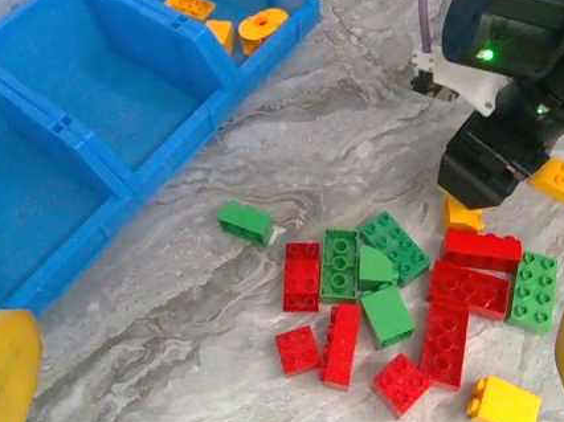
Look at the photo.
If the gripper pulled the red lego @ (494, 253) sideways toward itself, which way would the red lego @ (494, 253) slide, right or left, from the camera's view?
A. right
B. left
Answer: B
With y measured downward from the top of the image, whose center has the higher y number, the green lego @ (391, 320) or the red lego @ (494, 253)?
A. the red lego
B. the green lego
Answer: B
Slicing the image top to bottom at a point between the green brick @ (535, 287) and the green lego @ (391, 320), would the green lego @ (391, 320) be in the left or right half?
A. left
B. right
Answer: A
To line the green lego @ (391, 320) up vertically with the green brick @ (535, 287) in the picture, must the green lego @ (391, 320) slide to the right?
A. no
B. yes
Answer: B
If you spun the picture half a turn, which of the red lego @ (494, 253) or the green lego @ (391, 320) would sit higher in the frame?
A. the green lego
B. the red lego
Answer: A
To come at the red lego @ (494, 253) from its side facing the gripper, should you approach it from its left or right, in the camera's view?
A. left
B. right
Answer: A
